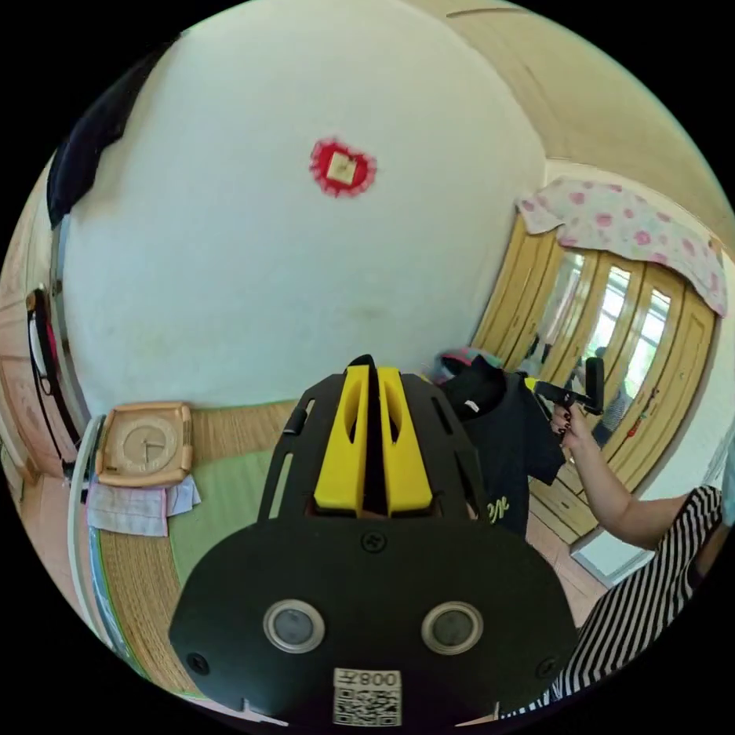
pixel x=496, y=333 depth	1.63 m.
distance from camera to pixel x=187, y=412	0.70 m.
pixel x=490, y=244 to pixel x=240, y=320 straight line	1.72 m.
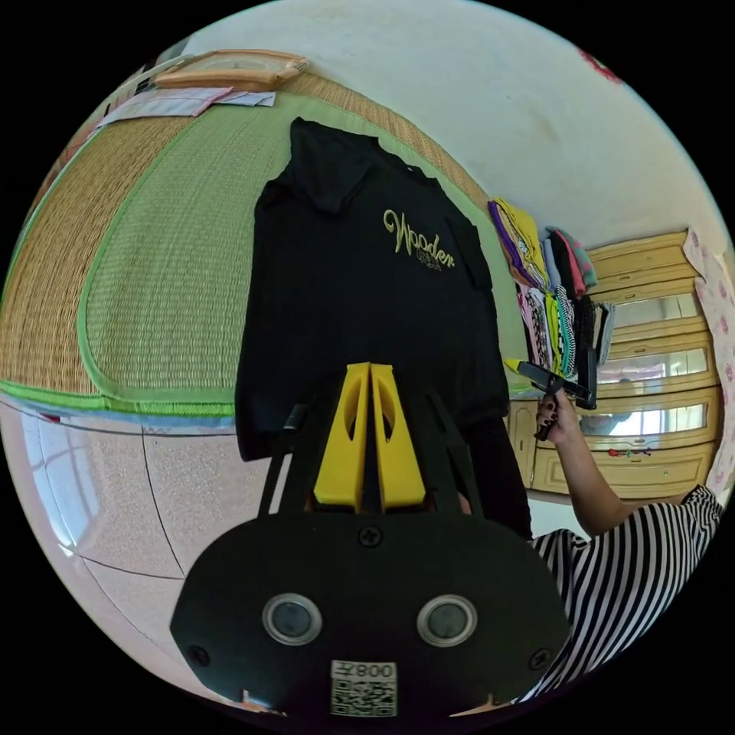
pixel x=299, y=491 depth	0.06 m.
distance from camera to pixel x=240, y=213	0.19 m.
pixel x=236, y=237 to pixel x=184, y=398 straight line	0.18 m.
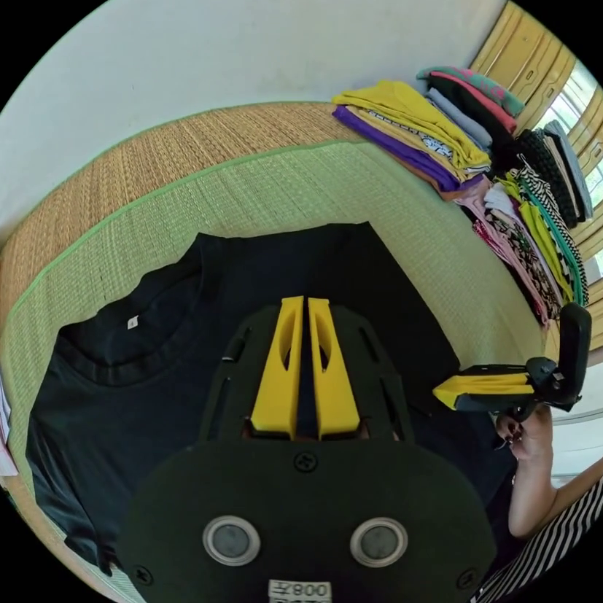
pixel x=417, y=200 depth	0.36 m.
distance from camera to pixel x=343, y=144	0.38 m.
pixel x=163, y=391 to pixel x=160, y=243 straight line	0.18 m.
